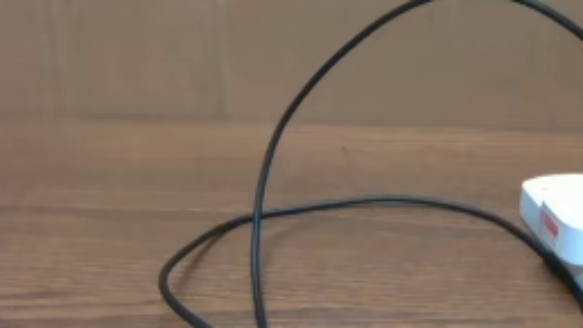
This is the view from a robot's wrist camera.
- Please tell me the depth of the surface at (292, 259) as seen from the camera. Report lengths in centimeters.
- That's 45.3 centimeters.
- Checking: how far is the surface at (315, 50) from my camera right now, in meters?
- 0.615 meters from the camera.
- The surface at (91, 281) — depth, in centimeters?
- About 44.4 centimeters.
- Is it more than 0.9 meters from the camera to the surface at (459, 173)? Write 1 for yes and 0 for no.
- 0
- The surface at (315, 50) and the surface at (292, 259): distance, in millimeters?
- It comes to 224 millimeters.
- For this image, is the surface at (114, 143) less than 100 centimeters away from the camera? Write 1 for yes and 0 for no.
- 1
